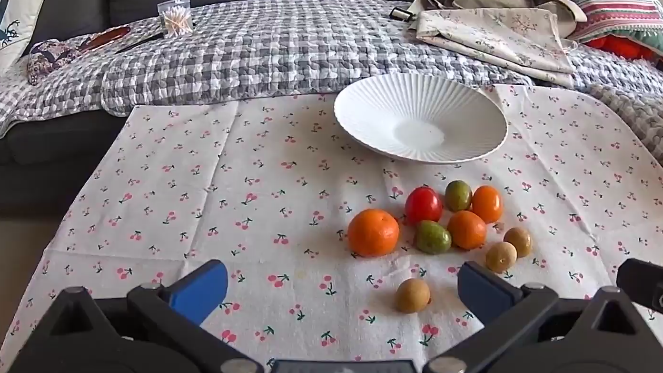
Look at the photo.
Going straight from the large round orange at column 372, row 230 to the shiny red tomato at column 422, row 205 covers 6.0 cm.
For the green oval fruit at column 433, row 239, the width is 3.2 cm.
For the green oval fruit at column 433, row 239 versus the white ribbed ceramic plate at column 428, row 118, closer to the camera is the green oval fruit.
In reality, the large round orange at column 372, row 230 is 4.4 cm wide.
From the green oval fruit at column 433, row 239 to the white ribbed ceramic plate at column 428, row 118 it is 22.2 cm.
